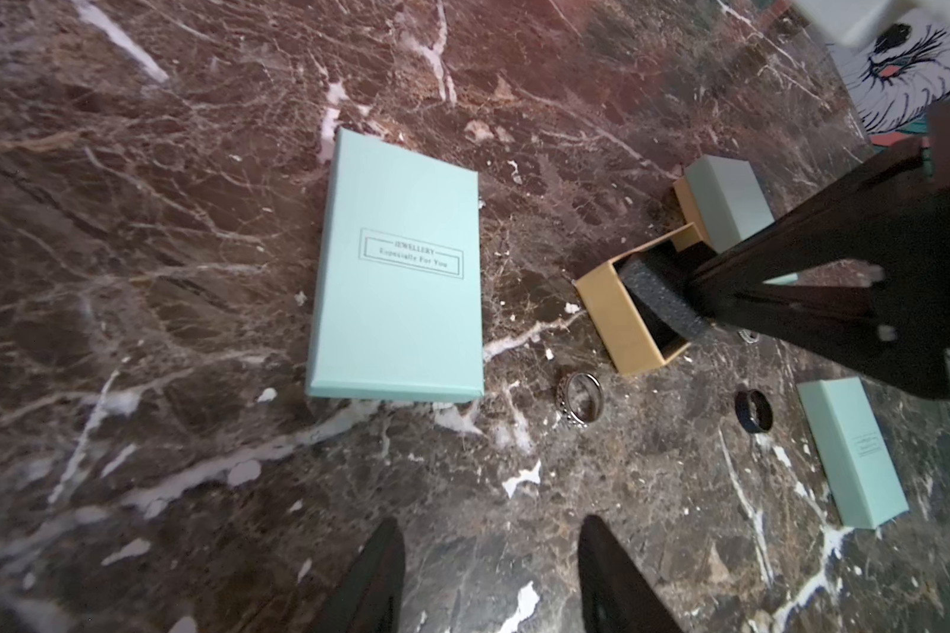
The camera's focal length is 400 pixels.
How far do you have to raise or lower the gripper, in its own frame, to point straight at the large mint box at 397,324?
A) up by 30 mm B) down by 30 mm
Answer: A) up by 30 mm
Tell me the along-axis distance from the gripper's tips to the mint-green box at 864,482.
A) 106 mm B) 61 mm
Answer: A) 106 mm
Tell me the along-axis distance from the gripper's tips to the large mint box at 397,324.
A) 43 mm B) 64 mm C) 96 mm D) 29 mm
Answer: A) 43 mm
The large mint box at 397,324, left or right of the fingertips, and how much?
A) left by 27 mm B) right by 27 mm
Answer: A) left by 27 mm
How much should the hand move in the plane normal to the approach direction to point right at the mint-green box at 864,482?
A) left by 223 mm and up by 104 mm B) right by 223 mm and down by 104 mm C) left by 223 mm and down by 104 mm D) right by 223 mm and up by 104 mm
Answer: B) right by 223 mm and down by 104 mm
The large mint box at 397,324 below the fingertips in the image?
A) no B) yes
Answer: A) no
